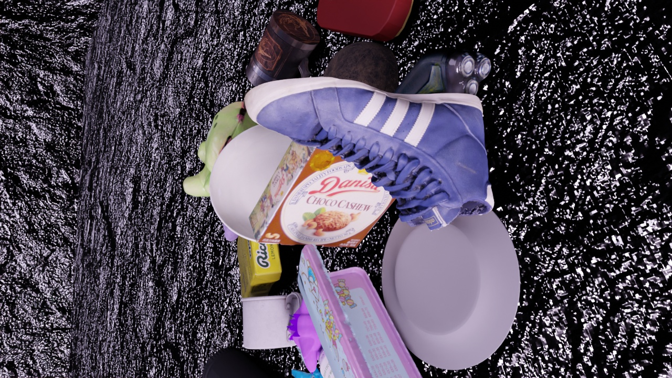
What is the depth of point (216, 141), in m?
0.79
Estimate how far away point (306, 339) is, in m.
0.56
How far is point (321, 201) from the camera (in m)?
0.52
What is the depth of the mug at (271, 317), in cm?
66.6
